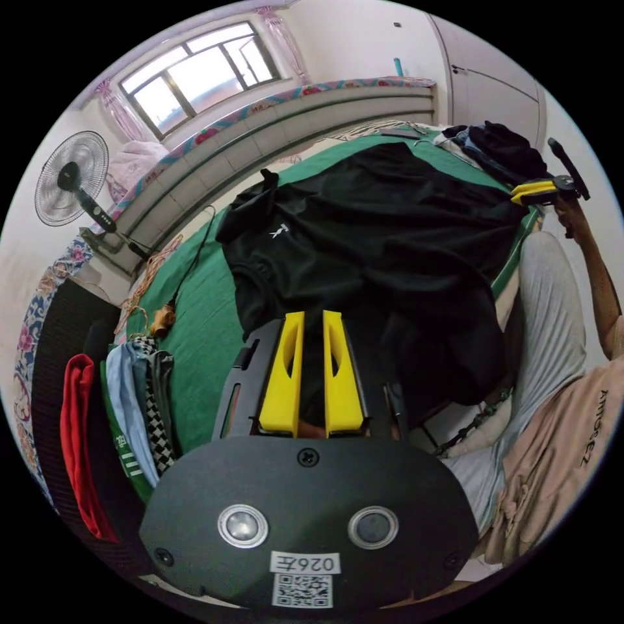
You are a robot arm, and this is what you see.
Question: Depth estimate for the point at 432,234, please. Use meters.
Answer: About 0.278m

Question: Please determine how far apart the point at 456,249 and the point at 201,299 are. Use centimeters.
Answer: About 55.5cm

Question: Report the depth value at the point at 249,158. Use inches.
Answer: About 36.2in

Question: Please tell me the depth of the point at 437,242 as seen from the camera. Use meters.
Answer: About 0.269m

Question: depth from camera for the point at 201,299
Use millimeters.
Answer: About 400mm

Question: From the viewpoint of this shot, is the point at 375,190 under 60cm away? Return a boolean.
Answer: True

